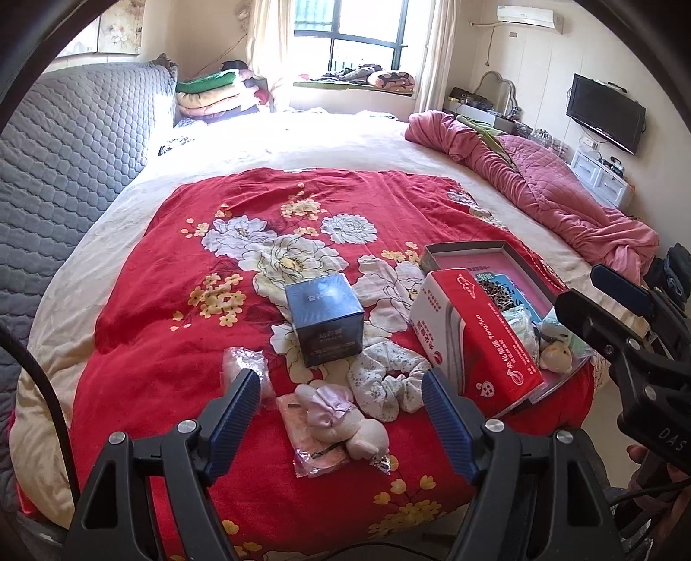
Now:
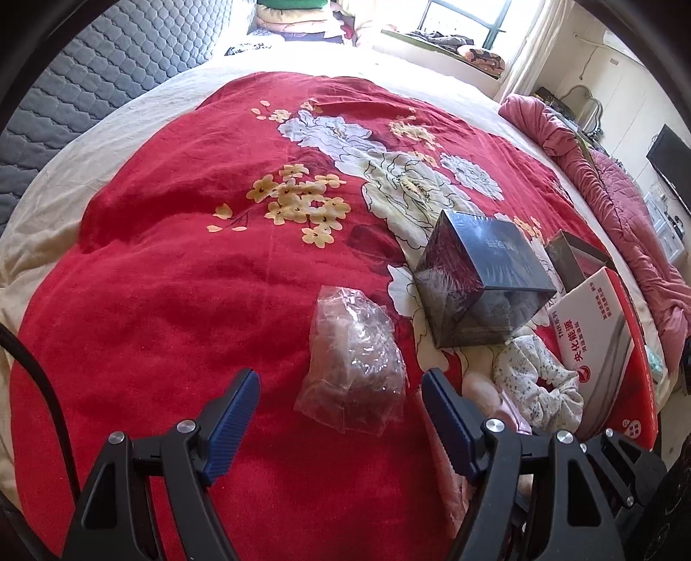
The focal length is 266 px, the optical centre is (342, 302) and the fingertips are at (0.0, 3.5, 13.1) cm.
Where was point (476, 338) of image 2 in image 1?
[331, 355]
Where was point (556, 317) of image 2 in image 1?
[412, 321]
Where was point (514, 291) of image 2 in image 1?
[322, 324]
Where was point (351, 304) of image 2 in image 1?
[237, 354]
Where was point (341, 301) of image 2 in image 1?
[232, 354]
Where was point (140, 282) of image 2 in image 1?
[142, 365]
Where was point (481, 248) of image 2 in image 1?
[302, 304]
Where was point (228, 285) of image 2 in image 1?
[185, 357]
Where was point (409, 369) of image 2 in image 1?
[277, 384]
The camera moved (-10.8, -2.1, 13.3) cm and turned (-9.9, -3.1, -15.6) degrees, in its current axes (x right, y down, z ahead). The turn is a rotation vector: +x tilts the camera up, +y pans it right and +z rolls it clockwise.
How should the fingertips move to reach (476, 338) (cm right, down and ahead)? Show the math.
In image 1: (331, 355)
Lens distortion: too large to triangulate
Depth ≈ 17.5 cm
Right of the camera ≈ 9.7 cm
Down from the camera ≈ 2.6 cm
Offset = (right, down, depth) - fingertips = (9.7, 2.6, 17.5) - (0.0, 3.5, 13.1) = (9.7, -0.9, 4.4) cm
Is that point where the fingertips would close? no
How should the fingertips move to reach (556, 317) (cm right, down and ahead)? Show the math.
In image 1: (412, 321)
Lens distortion: too large to triangulate
Depth ≈ 20.3 cm
Right of the camera ≈ 21.5 cm
Down from the camera ≈ 1.6 cm
Offset = (right, down, depth) - fingertips = (21.5, 1.6, 20.3) - (0.0, 3.5, 13.1) = (21.5, -1.9, 7.2) cm
Is that point where the fingertips would close? no
